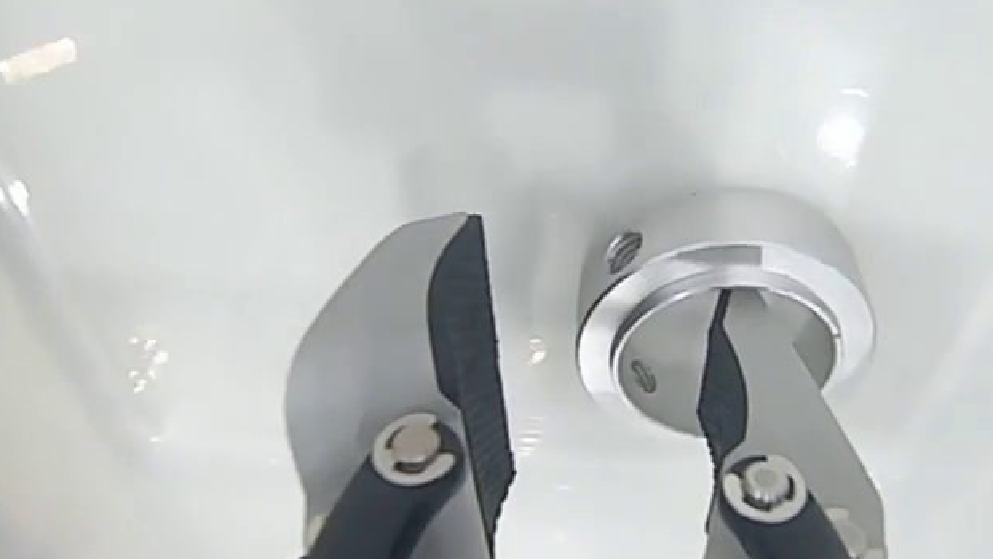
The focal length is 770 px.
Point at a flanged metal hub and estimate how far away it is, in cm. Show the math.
Position in the image: (652, 286)
Endpoints: (577, 357), (853, 257)
Apparent size = √((853 - 577)² + (357 - 257)²) = 294 px
Physical size ≈ 4.7 cm
Distance = focal length × physical size / apparent size = 770 × 4.7 / 294 = 12.3 cm
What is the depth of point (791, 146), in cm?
11.6
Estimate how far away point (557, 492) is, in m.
0.177
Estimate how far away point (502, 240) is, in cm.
12.8
